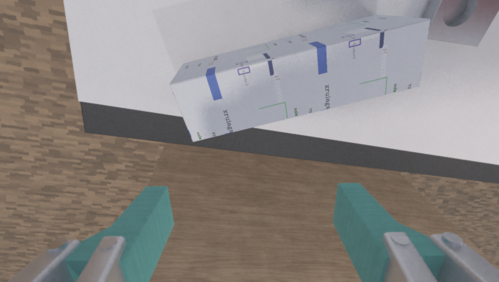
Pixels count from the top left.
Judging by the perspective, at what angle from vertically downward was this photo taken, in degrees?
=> 31 degrees
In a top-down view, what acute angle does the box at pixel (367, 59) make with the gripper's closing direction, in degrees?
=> 11 degrees
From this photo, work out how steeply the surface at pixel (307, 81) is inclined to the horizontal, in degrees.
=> 0 degrees
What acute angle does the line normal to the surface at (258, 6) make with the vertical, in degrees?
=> 0 degrees
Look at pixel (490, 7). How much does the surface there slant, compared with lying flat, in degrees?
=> 0 degrees
